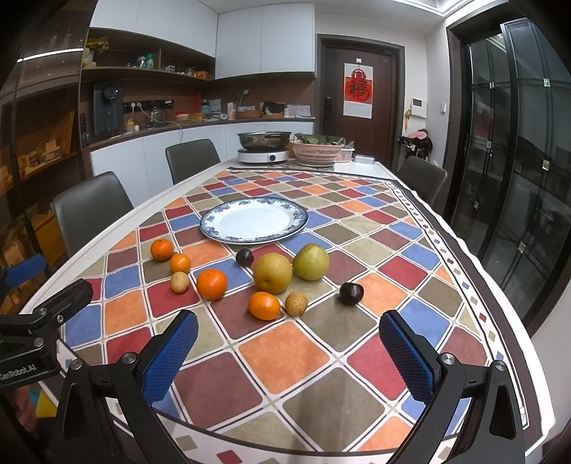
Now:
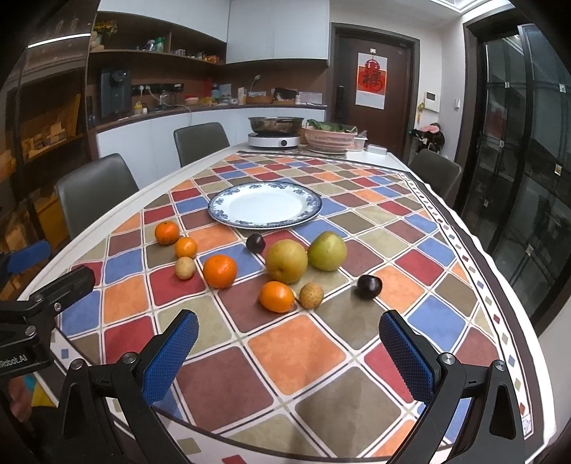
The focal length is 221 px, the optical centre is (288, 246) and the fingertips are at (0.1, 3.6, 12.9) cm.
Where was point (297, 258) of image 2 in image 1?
[282, 270]
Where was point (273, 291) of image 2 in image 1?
[261, 301]
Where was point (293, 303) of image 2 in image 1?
[280, 311]
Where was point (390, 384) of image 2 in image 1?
[373, 383]
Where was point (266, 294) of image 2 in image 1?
[254, 303]
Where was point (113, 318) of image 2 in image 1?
[114, 329]
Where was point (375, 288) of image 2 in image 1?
[357, 294]
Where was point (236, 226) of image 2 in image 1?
[227, 241]
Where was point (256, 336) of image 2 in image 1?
[246, 342]
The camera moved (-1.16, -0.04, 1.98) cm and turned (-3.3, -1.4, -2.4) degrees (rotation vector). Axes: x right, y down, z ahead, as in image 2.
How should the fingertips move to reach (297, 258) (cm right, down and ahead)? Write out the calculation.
Match in image 1: (282, 270)
Lens distortion: too large to triangulate
Estimated depth ≈ 23.5 cm
Right of the camera = (x - centre x) * depth / focal length = (297 - 288) * 23.5 / 221 = 1.0 cm
Down from the camera = (y - centre y) * depth / focal length = (258 - 246) * 23.5 / 221 = 1.3 cm
Offset = (right, down, depth) - fingertips = (1.0, 1.3, 23.5) - (0.1, 3.6, 12.9) = (0.9, -2.3, 10.6) cm
Would the fingertips close on that exact spot? no
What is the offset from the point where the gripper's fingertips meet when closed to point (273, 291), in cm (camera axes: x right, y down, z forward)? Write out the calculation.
Match in image 1: (261, 301)
Lens distortion: small
Corrected for the turn = (261, 301) rotated by (3.3, 1.4, 2.4) degrees = (265, 286)
Disparity in x = 265 - 273 = -8 px, too small to triangulate
Estimated depth ≈ 21.2 cm
Right of the camera = (x - centre x) * depth / focal length = (273 - 288) * 21.2 / 221 = -1.4 cm
Down from the camera = (y - centre y) * depth / focal length = (291 - 246) * 21.2 / 221 = 4.3 cm
Offset = (right, down, depth) - fingertips = (-1.4, 4.3, 21.2) - (0.1, 3.6, 12.9) = (-1.5, 0.7, 8.3) cm
Would the fingertips close on that exact spot? no
